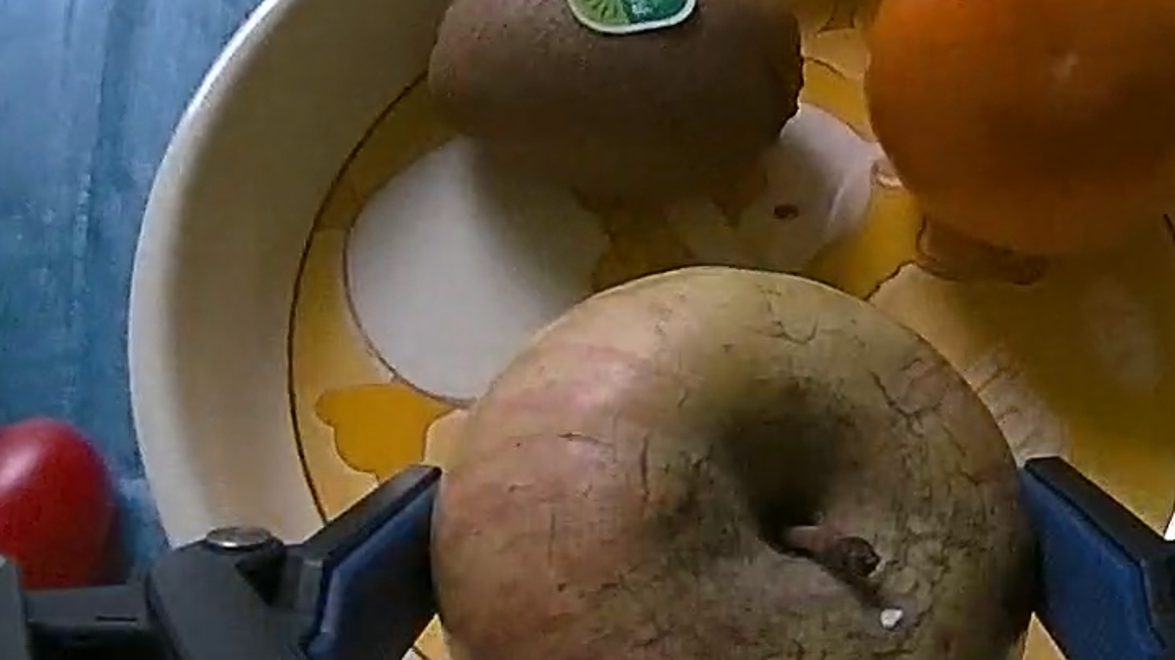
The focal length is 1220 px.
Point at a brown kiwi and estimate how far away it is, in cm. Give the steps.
Pixel: (616, 59)
Endpoints: (427, 71), (801, 71)
Apparent size = 801 − 427 = 374 px
Actual size ≈ 6.5 cm
Depth = focal length × actual size / apparent size = 1220 × 6.5 / 374 = 21.2 cm
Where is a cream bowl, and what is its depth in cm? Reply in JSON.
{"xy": [200, 221], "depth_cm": 18.4}
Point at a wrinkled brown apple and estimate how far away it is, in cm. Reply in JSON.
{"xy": [690, 468], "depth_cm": 11.8}
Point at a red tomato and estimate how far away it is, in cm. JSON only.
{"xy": [18, 505], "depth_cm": 16.2}
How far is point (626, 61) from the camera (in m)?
0.194
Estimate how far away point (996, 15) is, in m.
0.188
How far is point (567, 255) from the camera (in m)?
0.214
